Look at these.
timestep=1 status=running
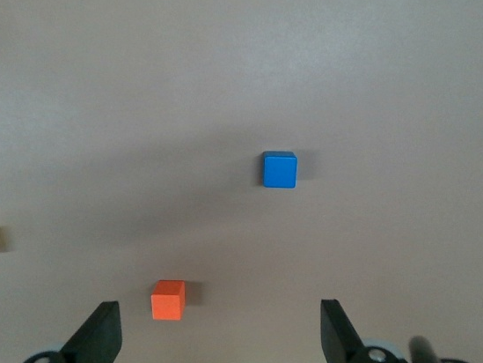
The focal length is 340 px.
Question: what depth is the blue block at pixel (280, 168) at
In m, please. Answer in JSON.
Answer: {"result_m": 0.522}

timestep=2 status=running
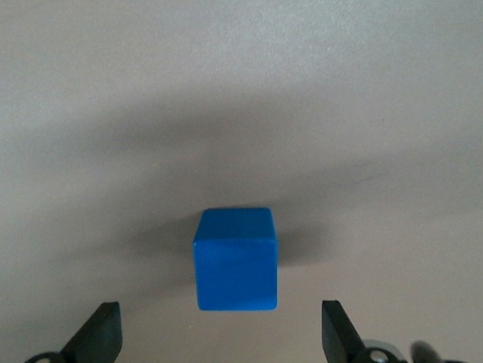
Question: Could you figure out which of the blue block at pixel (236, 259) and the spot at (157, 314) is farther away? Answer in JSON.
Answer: {"result": "spot at (157, 314)"}

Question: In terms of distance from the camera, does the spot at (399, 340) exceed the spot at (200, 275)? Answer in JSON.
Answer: {"result": true}

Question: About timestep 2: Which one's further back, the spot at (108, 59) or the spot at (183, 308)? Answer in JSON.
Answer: {"result": "spot at (183, 308)"}

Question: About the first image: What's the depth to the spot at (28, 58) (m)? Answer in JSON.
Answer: {"result_m": 0.536}

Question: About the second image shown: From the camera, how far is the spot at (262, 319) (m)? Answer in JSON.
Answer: {"result_m": 0.266}

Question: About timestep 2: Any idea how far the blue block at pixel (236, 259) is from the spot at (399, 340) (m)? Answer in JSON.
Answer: {"result_m": 0.169}

